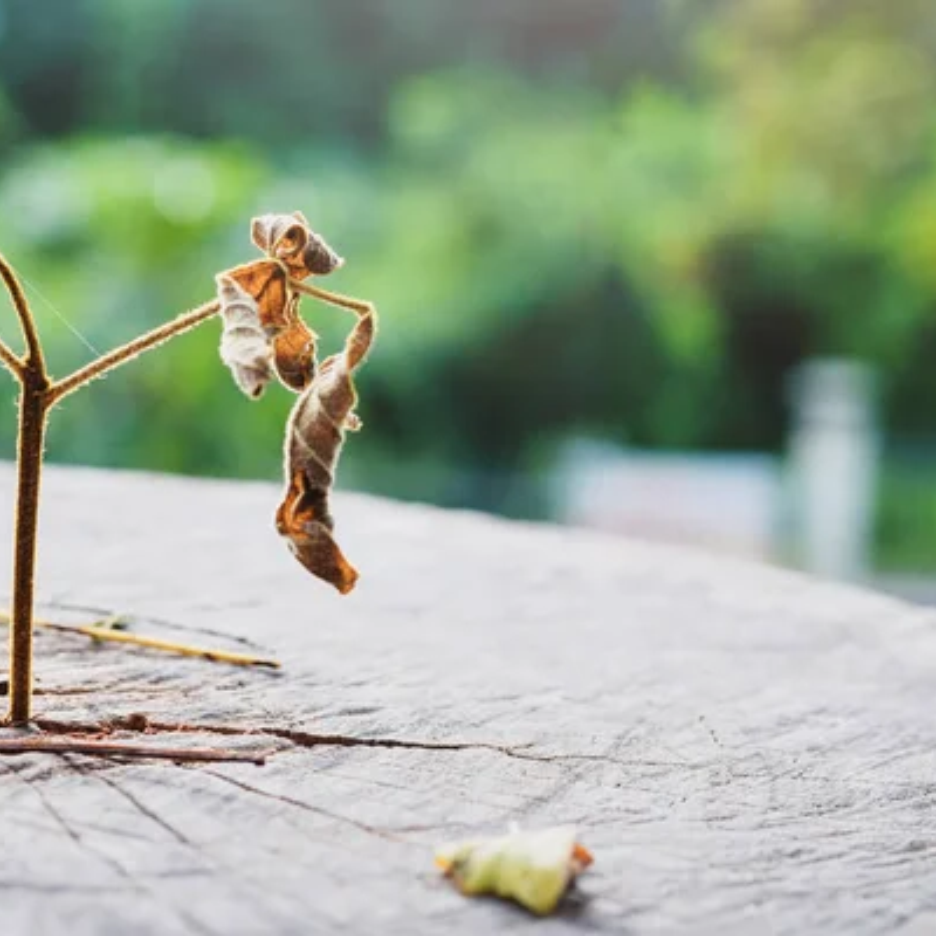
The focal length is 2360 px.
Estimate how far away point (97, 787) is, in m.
0.355
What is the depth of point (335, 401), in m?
0.345
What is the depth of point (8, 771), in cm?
35.9
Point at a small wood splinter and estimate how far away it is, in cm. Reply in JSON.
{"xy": [146, 642], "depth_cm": 44.2}
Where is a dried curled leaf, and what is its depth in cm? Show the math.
Position in the image: (321, 459)
Endpoints: (310, 572), (361, 314)
Size in the image = sqrt((361 - 310)**2 + (572 - 314)**2) = 263 px
True size ~ 3.9 cm
Distance from the camera = focal length * true size / size in the image = 2360 * 3.9 / 263 = 35.0 cm
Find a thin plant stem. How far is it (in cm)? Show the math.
Position in the image: (26, 546)
Endpoints: (17, 724), (31, 373)
Size in the image = sqrt((31 - 17)**2 + (724 - 373)**2) = 351 px
True size ~ 5.6 cm
Distance from the camera = focal length * true size / size in the image = 2360 * 5.6 / 351 = 37.7 cm
